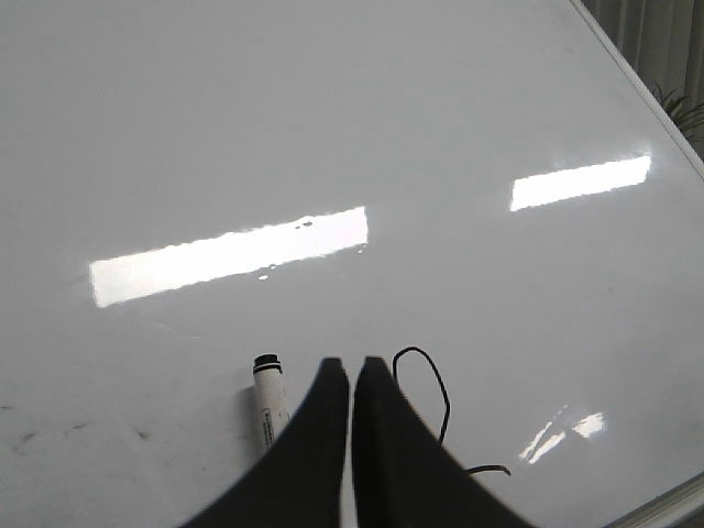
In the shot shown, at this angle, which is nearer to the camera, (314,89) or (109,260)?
(109,260)

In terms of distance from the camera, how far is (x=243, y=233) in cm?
36.0

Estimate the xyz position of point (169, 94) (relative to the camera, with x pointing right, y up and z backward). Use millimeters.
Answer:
(-134, 108, -399)

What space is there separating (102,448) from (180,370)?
0.172ft

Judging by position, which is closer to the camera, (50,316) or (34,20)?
(50,316)

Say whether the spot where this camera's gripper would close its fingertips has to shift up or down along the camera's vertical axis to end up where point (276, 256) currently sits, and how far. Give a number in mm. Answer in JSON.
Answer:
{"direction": "up", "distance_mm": 23}

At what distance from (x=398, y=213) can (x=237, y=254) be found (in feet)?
0.433

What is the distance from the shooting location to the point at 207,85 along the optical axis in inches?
16.36

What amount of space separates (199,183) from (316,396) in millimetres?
299

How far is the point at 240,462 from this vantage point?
0.950 feet

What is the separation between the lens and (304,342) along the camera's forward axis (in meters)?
0.336

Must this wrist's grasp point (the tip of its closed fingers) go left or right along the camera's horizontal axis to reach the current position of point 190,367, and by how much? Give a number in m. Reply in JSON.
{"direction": "left", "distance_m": 0.090}

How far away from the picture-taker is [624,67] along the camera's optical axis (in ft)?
2.157

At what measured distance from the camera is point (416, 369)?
0.355m

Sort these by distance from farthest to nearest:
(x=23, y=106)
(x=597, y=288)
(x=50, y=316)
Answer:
(x=597, y=288) → (x=23, y=106) → (x=50, y=316)

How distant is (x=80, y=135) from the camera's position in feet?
1.166

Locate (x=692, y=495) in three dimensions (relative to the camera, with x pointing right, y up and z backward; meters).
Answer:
(0.235, -0.175, -0.377)

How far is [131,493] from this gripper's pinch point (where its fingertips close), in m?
0.204

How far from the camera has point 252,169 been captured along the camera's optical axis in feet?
1.277

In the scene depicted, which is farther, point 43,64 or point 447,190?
point 447,190

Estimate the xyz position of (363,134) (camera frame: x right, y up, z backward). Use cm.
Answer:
(0.9, 8.8, -44.7)

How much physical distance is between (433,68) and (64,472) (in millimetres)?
438

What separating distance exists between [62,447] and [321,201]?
0.219 meters

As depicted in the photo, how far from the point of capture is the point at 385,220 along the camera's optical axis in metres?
0.409

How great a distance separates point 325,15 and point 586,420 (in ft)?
1.326

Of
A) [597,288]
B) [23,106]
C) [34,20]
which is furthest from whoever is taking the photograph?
[597,288]

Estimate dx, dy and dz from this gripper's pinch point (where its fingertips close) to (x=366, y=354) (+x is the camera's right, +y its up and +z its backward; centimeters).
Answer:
(1.0, -3.9, -23.1)
